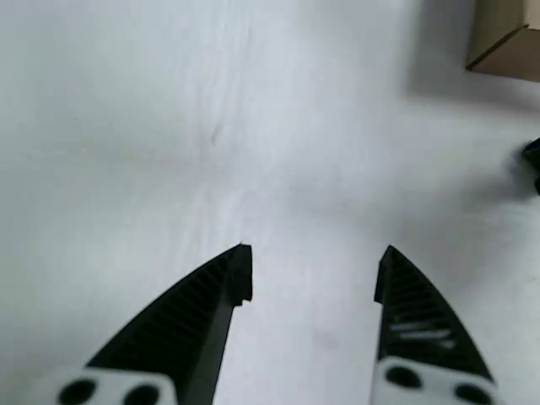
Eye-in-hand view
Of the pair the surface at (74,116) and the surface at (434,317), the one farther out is the surface at (74,116).
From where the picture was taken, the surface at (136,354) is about 84 millimetres away.
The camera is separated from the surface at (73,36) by 231 millimetres.
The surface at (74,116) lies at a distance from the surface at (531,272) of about 274 millimetres.
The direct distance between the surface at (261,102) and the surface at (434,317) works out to 160 millimetres.
